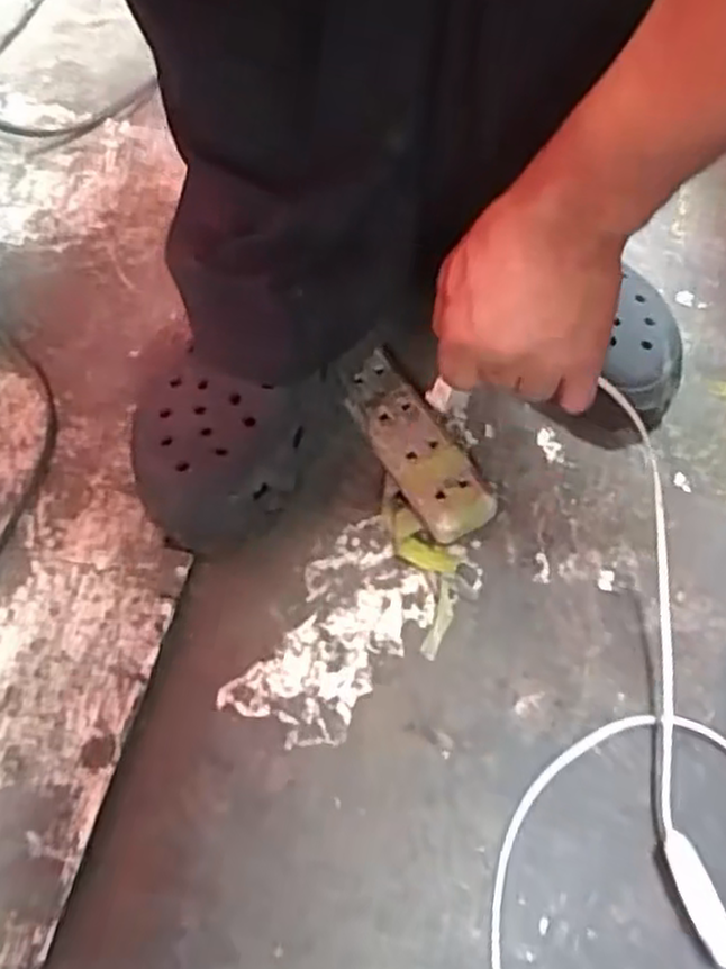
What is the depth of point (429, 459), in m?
0.54
